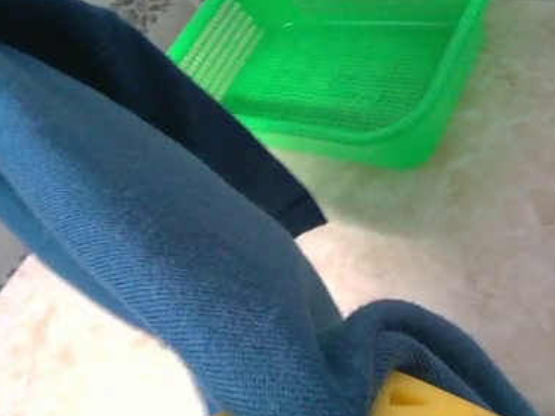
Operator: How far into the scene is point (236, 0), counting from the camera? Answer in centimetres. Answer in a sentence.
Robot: The distance from the camera to point (236, 0) is 75 centimetres.
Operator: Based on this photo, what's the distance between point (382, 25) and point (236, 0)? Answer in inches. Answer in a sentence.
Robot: Point (236, 0) lies at a distance from point (382, 25) of about 8 inches.
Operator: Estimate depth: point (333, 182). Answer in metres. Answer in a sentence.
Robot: Measured from the camera, point (333, 182) is 0.61 metres away.
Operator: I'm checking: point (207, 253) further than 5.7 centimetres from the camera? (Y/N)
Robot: Y
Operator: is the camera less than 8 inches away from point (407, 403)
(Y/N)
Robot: Y
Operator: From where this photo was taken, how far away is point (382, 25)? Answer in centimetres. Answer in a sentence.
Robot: Point (382, 25) lies at roughly 69 centimetres from the camera.
